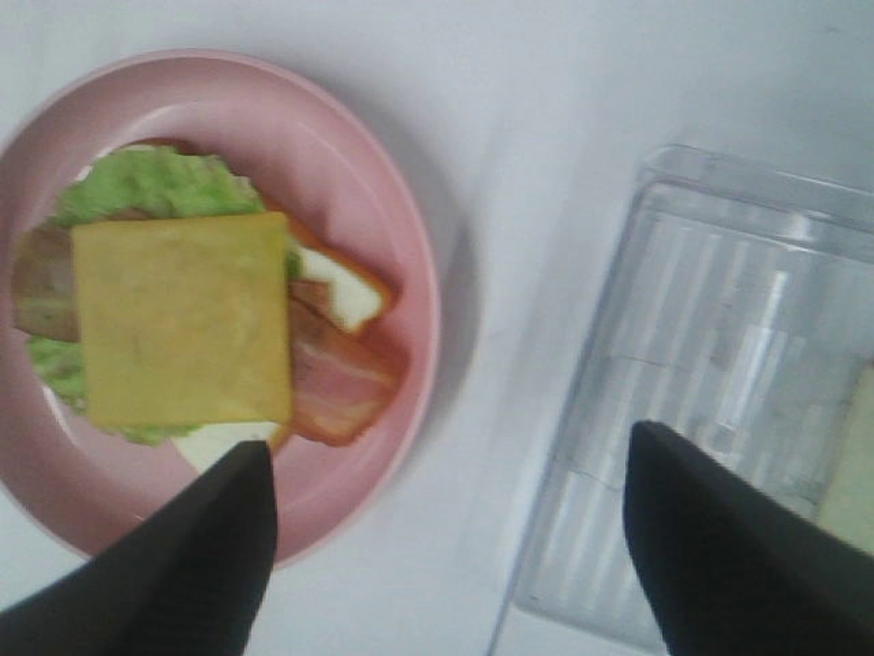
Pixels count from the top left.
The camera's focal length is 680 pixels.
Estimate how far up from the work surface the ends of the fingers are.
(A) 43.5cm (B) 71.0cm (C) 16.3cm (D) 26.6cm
C
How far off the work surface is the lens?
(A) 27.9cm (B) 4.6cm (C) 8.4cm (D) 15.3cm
A
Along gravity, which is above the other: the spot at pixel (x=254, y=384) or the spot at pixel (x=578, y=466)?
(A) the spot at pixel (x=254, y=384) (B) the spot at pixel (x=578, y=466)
A
